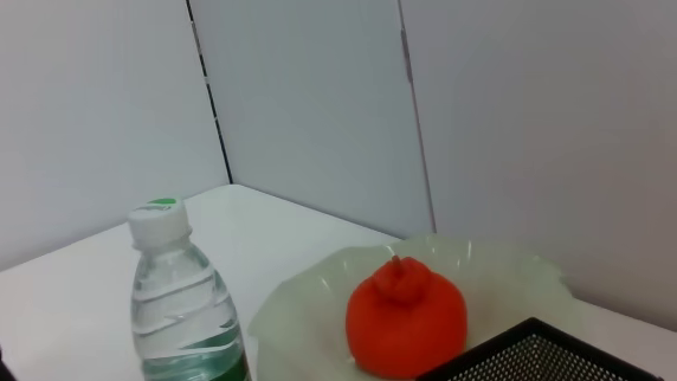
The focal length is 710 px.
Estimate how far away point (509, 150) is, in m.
0.576
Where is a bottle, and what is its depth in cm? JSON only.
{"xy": [192, 333], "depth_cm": 40.0}
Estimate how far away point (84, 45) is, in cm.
89.5
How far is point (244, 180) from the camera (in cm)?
99.1
